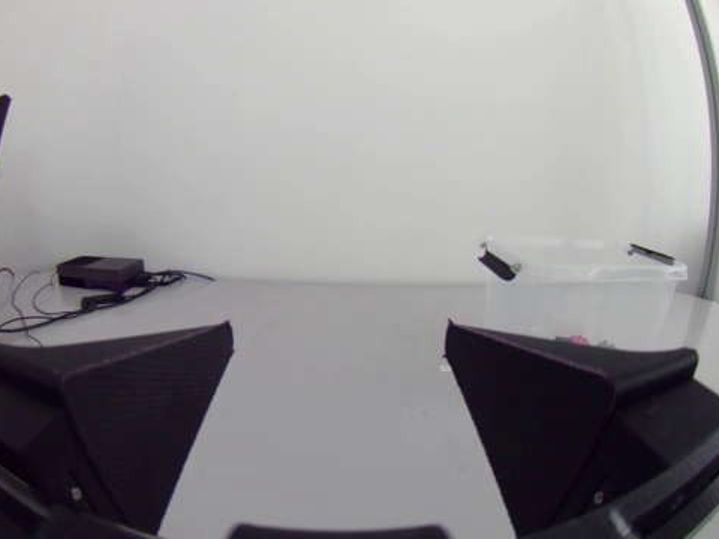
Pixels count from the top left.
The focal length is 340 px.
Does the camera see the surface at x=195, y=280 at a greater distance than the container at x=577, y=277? Yes
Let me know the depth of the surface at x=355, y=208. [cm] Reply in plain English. I'd say 76.8 centimeters.
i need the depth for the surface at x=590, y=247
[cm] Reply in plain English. Close to 45.8 centimeters.
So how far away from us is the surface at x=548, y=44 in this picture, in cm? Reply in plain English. About 66.4 centimeters.
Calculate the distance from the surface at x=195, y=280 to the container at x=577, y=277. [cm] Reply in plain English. Close to 79.1 centimeters.
